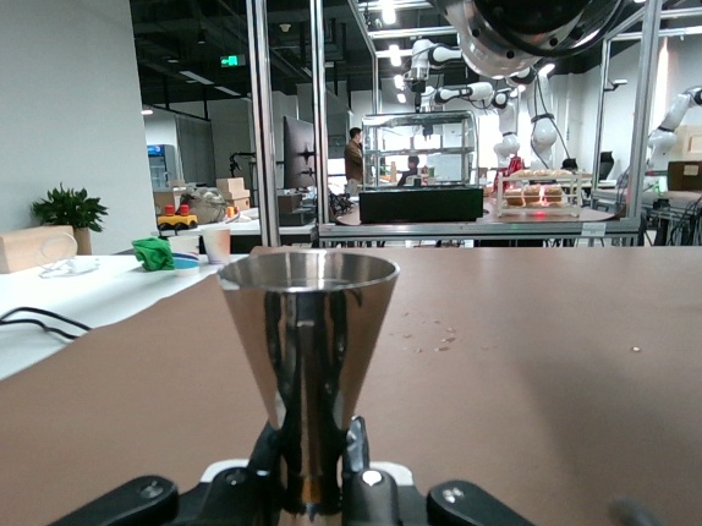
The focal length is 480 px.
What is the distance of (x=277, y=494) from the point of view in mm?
130

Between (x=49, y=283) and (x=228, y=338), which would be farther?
(x=49, y=283)

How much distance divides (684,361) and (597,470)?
25.1 centimetres

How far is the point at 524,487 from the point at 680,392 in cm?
22.2

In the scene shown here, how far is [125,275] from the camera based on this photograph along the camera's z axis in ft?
3.516

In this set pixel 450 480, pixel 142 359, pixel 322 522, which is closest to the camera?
pixel 322 522

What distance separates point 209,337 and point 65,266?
811 mm

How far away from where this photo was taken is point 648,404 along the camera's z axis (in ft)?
1.322

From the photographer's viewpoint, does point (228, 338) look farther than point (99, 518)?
Yes

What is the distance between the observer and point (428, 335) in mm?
590

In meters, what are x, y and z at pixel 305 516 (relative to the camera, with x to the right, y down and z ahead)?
(-0.012, 0.067, 0.121)

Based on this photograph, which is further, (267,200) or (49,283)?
(267,200)

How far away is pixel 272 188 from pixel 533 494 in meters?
1.086

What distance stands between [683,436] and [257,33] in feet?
3.912

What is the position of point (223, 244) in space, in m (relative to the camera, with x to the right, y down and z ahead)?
(-0.326, -0.047, 1.204)

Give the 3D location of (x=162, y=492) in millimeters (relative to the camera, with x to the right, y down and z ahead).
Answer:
(-44, 54, 107)

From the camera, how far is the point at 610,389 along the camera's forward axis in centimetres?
43.0

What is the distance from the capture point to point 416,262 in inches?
41.52

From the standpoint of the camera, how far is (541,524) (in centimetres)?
26.8

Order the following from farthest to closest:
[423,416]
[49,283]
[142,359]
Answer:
[49,283]
[142,359]
[423,416]

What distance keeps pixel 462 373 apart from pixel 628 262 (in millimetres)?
691

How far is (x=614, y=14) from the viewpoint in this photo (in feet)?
1.117

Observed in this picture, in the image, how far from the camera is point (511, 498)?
291 mm
